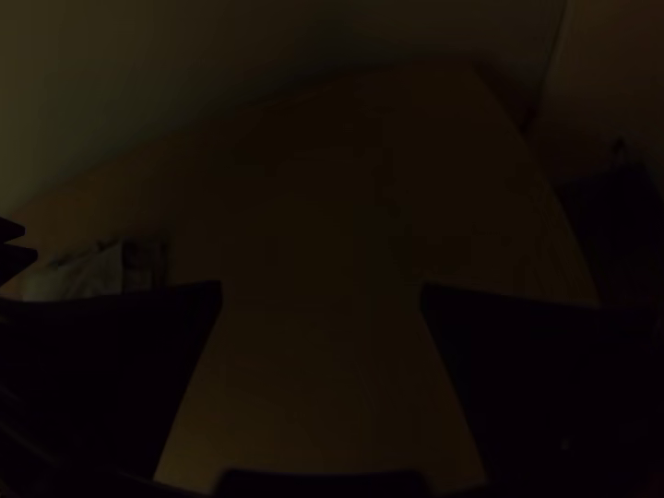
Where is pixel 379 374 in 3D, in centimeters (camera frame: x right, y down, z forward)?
(4.5, 12.1, 28.4)

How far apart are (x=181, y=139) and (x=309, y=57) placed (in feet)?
0.828

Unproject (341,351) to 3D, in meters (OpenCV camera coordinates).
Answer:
(0.010, 0.101, 0.299)

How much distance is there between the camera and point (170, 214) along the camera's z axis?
40.5 centimetres

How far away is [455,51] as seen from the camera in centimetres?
45.3

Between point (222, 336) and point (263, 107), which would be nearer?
point (222, 336)

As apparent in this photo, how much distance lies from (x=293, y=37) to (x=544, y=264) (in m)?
0.454

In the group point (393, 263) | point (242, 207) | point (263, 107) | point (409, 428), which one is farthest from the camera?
point (263, 107)

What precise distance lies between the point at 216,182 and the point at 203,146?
0.085 m

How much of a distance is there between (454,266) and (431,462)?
0.201 meters

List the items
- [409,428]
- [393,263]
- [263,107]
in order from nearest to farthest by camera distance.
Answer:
[409,428], [393,263], [263,107]

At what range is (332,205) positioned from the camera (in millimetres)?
360

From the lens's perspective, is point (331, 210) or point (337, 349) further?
point (331, 210)

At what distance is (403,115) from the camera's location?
39.1 cm

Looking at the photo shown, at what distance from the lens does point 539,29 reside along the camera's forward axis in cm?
40.7

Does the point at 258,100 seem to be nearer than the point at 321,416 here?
No

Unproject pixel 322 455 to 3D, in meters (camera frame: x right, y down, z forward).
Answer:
(-0.008, 0.203, 0.262)

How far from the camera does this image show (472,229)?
31.7 centimetres

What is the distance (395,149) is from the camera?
37.3 cm

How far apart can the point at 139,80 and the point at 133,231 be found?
246mm

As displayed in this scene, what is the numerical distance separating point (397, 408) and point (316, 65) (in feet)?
1.604

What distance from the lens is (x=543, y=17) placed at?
378 mm

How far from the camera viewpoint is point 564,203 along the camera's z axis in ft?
3.184
